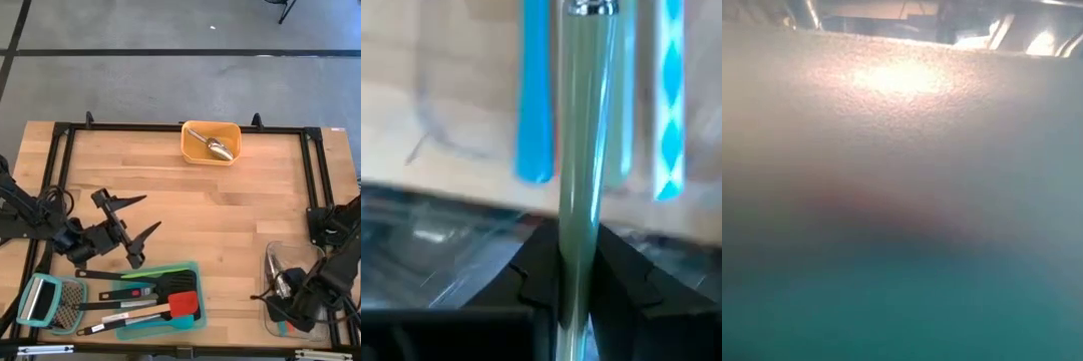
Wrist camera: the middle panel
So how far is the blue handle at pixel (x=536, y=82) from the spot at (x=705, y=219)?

12.8 centimeters

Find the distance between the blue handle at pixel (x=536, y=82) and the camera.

15.7 centimeters

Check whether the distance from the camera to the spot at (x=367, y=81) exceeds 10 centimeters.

Yes

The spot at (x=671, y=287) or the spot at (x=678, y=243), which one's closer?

The spot at (x=671, y=287)

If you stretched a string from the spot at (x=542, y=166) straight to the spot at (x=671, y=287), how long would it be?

12.7 centimeters

